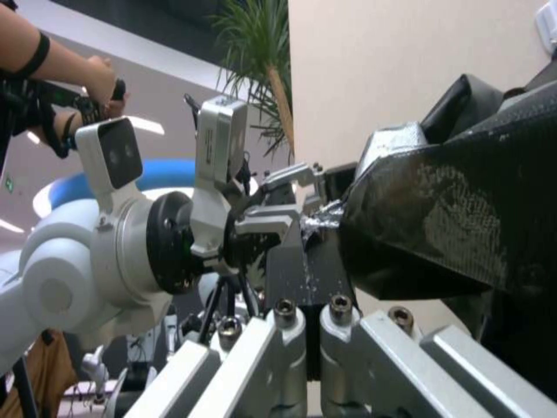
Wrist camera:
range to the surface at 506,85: 0.333 m
